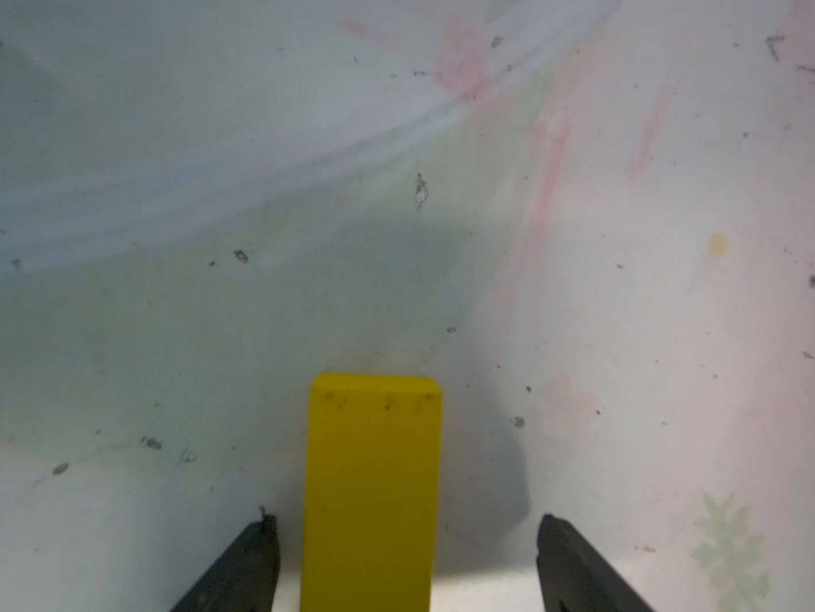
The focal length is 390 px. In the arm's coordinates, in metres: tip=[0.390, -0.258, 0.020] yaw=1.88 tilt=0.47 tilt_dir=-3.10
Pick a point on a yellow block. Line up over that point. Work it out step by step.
Yellow block: pixel (371, 477)
Spot straight below the gripper: (408, 524)
Offset right in the image ≈ -0.009 m
Offset up in the image ≈ 0.017 m
Image right, in the arm's axes = (cos(yaw), sin(yaw)) = (cos(1.88), sin(1.88)) = (-0.304, 0.953)
Image up, in the arm's axes = (-sin(yaw), cos(yaw)) = (-0.953, -0.304)
Move = offset right * image right + offset up * image up = -0.009 * (-0.304, 0.953) + 0.017 * (-0.953, -0.304) = (-0.013, -0.014) m
New position = tip + move = (0.390, -0.258) + (-0.013, -0.014) = (0.377, -0.272) m
Distance to move = sqrt((-0.013)^2 + (-0.014)^2) = 0.019 m
Lined up already (within 0.02 m)? 0.019 < 0.02, so yes
